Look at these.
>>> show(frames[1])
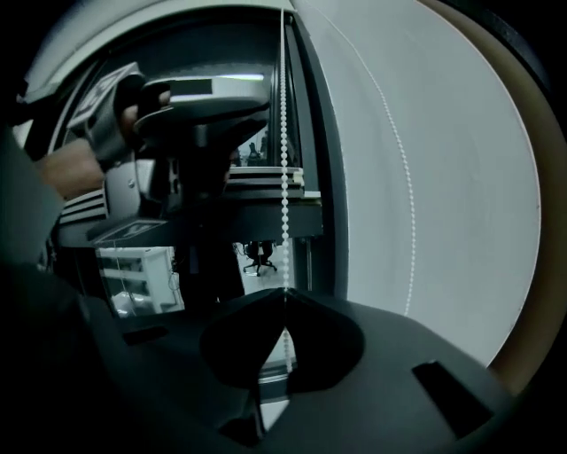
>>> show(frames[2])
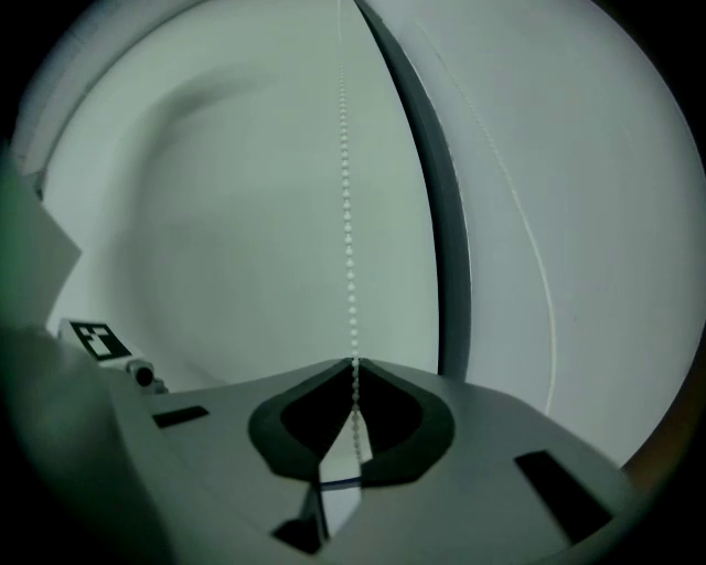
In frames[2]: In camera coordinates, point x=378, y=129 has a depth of 8 in.
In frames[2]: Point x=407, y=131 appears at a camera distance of 8 in.
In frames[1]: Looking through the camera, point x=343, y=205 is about 9 in away.
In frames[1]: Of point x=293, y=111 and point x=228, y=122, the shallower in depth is point x=228, y=122.
